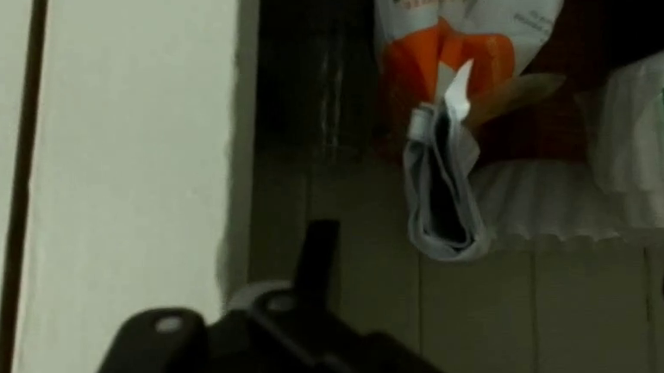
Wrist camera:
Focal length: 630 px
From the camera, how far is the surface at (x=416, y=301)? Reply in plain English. Estimated at 43.0 centimetres.
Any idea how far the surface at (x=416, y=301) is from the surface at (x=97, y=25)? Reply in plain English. Roughly 32.2 centimetres.
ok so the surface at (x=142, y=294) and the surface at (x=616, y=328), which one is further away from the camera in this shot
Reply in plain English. The surface at (x=616, y=328) is more distant.
